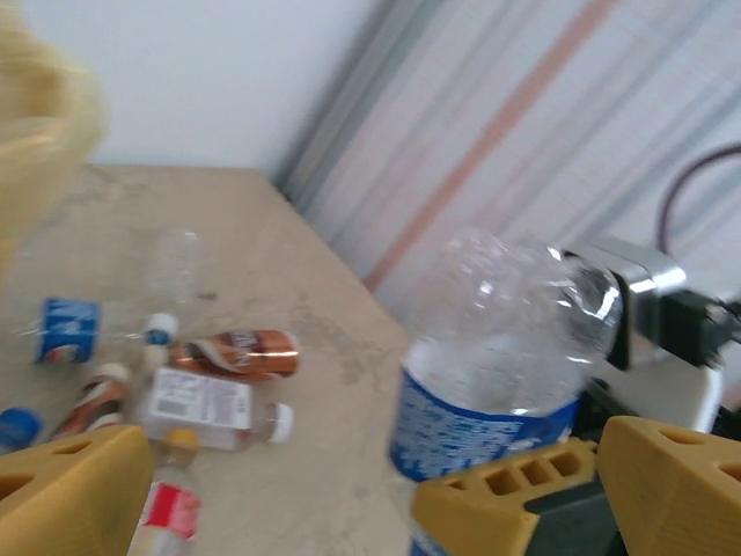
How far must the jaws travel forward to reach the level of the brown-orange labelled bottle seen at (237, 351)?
327mm
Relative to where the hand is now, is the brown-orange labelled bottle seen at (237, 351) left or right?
left
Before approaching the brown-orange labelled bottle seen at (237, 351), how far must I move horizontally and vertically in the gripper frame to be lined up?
140mm to the left, 213mm down
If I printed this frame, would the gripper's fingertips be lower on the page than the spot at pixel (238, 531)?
no
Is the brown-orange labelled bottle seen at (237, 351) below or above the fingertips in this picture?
above
